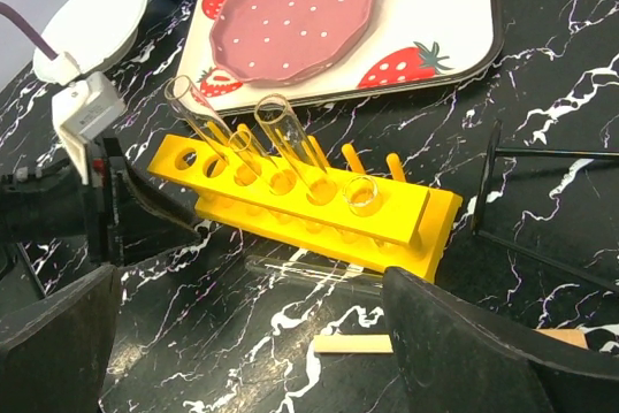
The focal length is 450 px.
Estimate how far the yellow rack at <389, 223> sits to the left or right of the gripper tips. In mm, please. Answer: Right: 85 millimetres
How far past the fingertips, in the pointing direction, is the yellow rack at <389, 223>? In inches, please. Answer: 3.7 inches
